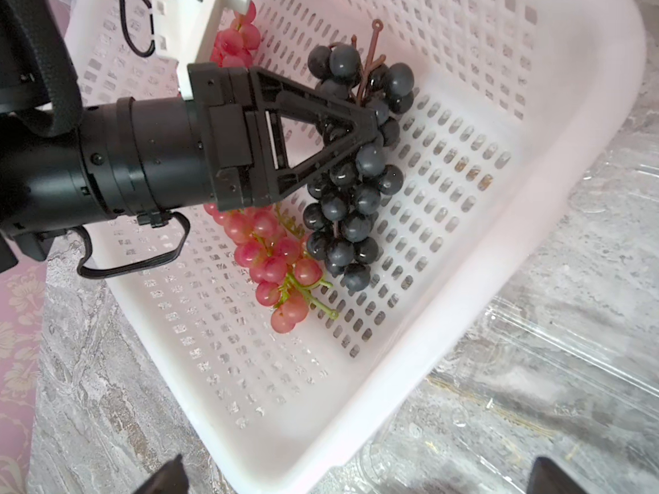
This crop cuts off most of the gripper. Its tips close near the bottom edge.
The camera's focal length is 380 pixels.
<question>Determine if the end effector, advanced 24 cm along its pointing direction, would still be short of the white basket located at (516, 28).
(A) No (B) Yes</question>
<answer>A</answer>
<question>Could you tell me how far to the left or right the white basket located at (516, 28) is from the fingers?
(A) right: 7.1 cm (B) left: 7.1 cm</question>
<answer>A</answer>
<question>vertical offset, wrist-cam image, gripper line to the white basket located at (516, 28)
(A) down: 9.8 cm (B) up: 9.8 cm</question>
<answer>B</answer>
